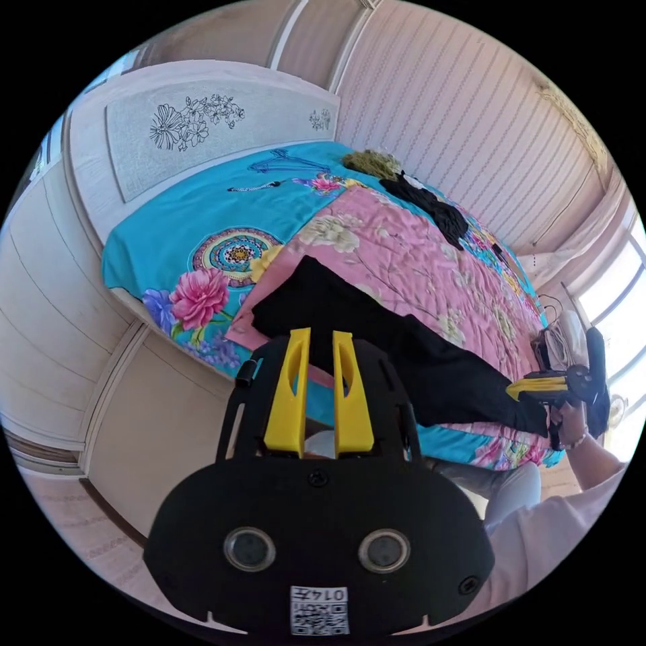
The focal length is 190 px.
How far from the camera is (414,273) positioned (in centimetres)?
52.8

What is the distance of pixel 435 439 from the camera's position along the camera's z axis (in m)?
0.371

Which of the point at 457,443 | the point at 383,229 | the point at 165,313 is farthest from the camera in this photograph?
the point at 383,229

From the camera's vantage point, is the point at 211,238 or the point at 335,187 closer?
the point at 211,238

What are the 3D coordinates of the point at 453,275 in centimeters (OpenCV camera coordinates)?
(50.8, -21.4, 63.2)

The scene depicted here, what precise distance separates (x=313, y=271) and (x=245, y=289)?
0.146 metres

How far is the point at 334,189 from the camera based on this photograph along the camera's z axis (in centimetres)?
73.3

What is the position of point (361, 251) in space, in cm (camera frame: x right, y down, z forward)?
(10.1, -22.2, 50.6)

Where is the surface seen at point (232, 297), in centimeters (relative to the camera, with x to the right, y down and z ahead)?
(-18.5, -6.4, 35.0)

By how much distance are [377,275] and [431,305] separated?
0.175 meters

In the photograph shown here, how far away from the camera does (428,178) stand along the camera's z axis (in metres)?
1.462

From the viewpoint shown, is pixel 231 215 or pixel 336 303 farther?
pixel 231 215

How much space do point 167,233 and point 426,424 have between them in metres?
0.807

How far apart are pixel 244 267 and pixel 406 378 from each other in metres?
0.416

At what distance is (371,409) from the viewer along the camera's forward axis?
7.3cm

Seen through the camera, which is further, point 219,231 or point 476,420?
point 219,231

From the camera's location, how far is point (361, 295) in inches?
15.36

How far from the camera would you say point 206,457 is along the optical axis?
0.657 m

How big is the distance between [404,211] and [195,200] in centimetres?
88.7

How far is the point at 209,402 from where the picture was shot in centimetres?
76.7

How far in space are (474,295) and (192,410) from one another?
135.3 cm

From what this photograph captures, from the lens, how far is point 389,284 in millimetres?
461

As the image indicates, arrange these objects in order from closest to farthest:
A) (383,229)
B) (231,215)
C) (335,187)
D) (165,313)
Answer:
(165,313), (231,215), (383,229), (335,187)
